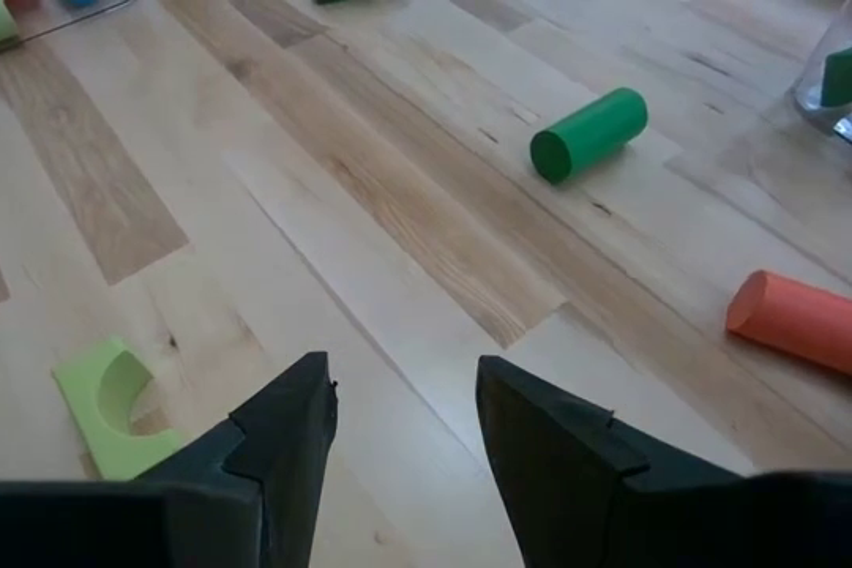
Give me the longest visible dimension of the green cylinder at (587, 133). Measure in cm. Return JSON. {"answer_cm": 6.8}
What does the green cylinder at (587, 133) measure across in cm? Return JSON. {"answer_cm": 3.1}
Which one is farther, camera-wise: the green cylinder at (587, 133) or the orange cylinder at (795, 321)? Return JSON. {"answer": "green cylinder"}
